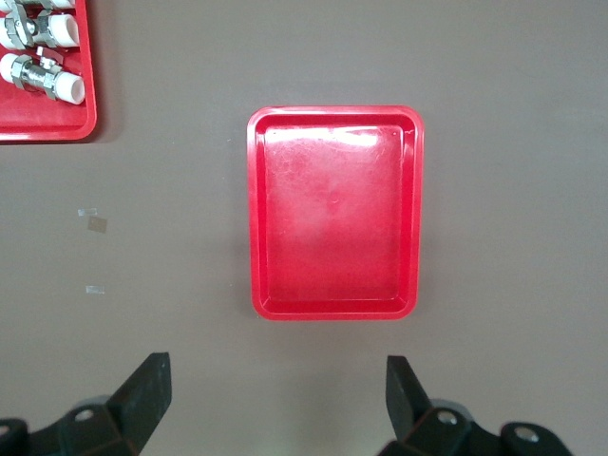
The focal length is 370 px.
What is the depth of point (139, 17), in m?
0.546
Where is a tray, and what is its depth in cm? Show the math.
Position in the image: (257, 214)
Edge pixels: (335, 106), (335, 319)
Span in pixels = 319 - 106 = 213 px
Actual span ≈ 32.9 cm
Depth = focal length * actual span / span in pixels = 370 * 32.9 / 213 = 57.2 cm
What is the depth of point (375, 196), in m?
0.589
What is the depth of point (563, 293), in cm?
61.7
